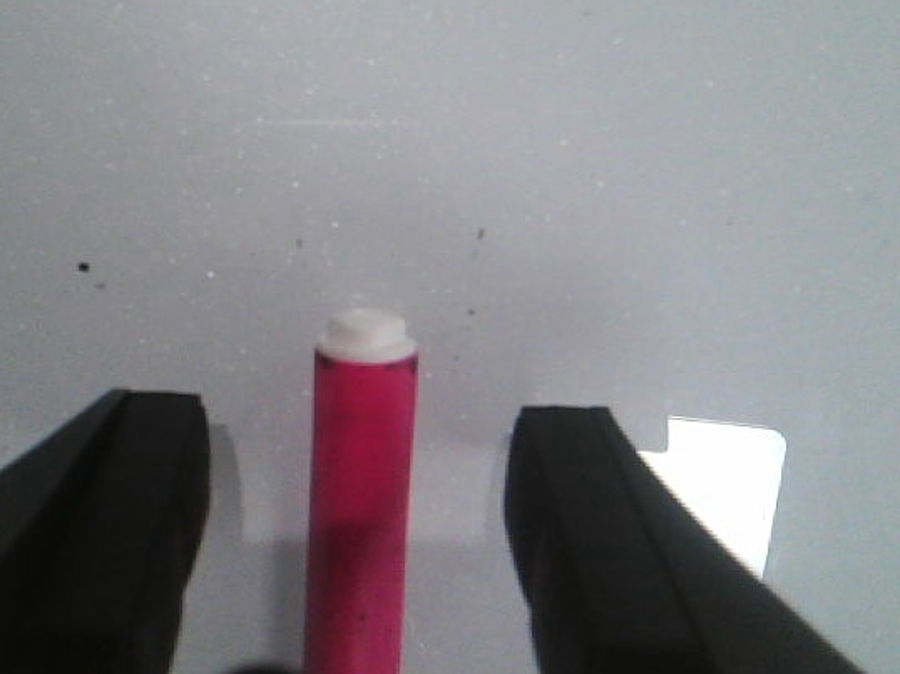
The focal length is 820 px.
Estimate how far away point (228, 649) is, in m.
0.140
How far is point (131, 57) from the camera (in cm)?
13.0
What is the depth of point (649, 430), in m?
0.137
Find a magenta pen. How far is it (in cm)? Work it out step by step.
Position in the image: (367, 352)
Edge pixels: (310, 506), (406, 509)
Size in the image = sqrt((406 - 310)^2 + (509 - 506)^2) = 96 px
True size ≈ 1.6 cm
Distance = focal length * true size / size in the image = 820 * 1.6 / 96 = 13.7 cm
